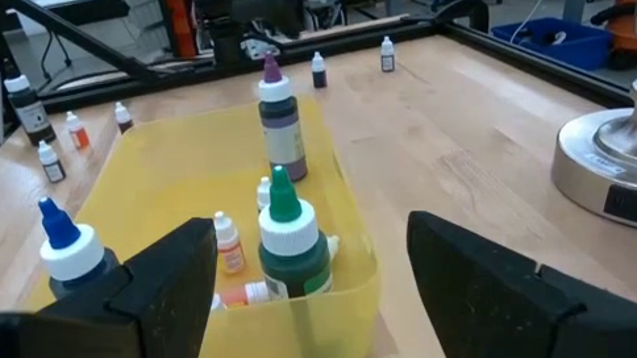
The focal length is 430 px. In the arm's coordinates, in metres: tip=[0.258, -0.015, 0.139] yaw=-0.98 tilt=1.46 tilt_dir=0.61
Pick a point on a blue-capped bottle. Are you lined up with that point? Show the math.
Blue-capped bottle: at (76, 257)
Where the gripper would land if lowered vertically: below the image
Offset right in the image ≈ -0.117 m
Offset up in the image ≈ 0.074 m
Image right, in the arm's axes = (cos(yaw), sin(yaw)) = (cos(-0.98), sin(-0.98)) = (0.557, -0.830)
Image up, in the arm's axes = (-sin(yaw), cos(yaw)) = (0.830, 0.557)
Move = offset right · image right + offset up · image up = -0.117 · (0.557, -0.830) + 0.074 · (0.830, 0.557) = (-0.004, 0.138) m
New position = tip + move = (0.258, -0.015) + (-0.004, 0.138) = (0.254, 0.123) m
Distance to move = √((-0.004)² + 0.138²) = 0.138 m
Lined up (within 0.02 m)? 0.138 ≥ 0.02, so no
